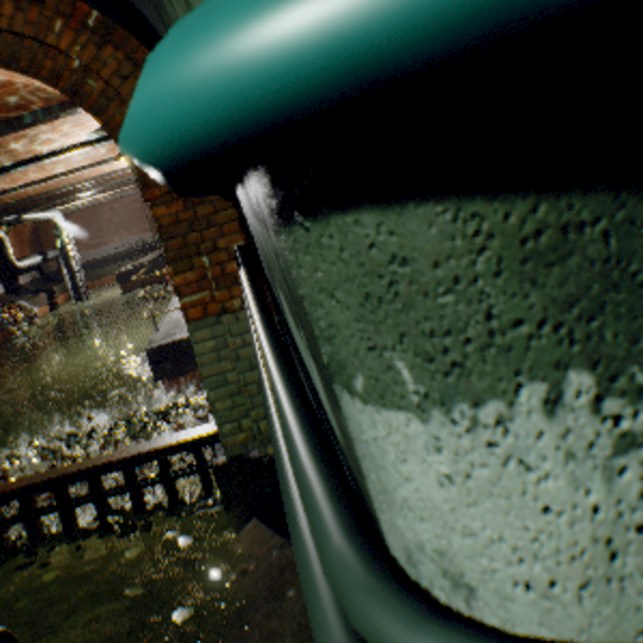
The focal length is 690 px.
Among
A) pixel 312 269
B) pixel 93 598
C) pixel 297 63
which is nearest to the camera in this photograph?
pixel 297 63

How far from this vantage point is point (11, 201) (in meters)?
23.6

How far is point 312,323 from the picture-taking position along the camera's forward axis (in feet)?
2.33

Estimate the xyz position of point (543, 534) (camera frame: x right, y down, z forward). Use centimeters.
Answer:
(15, 15, 58)

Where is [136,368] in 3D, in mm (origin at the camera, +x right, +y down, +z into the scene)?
(-9910, 2387, 36266)

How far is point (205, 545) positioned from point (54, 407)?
29333 mm

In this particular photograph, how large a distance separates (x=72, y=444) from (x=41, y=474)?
23044mm

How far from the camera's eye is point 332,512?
2.74 feet

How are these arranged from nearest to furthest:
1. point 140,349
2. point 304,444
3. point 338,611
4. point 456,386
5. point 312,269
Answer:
point 456,386, point 312,269, point 338,611, point 304,444, point 140,349

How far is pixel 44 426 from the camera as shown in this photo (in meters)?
29.5

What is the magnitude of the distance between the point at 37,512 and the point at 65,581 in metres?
0.59

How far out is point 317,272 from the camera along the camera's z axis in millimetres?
616

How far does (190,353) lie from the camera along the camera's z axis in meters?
13.1

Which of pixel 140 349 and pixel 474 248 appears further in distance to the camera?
pixel 140 349

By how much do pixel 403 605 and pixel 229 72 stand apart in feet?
1.55

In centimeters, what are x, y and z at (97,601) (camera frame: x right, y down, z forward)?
(-166, 198, 524)

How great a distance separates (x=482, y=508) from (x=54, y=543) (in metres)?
6.02

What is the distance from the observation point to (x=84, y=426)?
29.2m

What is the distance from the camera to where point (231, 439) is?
5.59m

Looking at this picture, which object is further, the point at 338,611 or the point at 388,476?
the point at 338,611

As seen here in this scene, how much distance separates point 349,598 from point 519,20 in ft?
1.81

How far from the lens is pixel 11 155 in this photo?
13.8 meters

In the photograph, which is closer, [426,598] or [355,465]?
[426,598]
